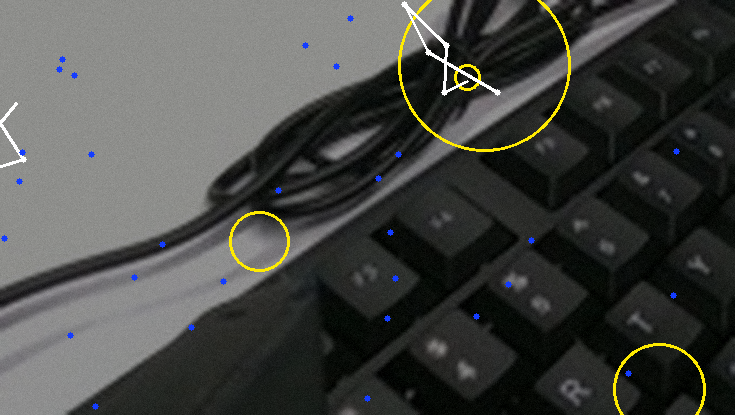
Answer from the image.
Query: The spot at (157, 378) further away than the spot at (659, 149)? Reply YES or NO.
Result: NO
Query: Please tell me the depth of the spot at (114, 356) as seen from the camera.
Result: 7.1 inches
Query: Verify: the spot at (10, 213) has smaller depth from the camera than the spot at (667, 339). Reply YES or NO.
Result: NO
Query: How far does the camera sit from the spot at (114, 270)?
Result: 7.6 inches
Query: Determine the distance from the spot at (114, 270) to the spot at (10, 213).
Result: 1.0 inches
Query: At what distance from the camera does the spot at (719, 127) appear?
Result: 7.5 inches
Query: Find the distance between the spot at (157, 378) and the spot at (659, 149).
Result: 5.4 inches
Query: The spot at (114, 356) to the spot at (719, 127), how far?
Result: 5.0 inches
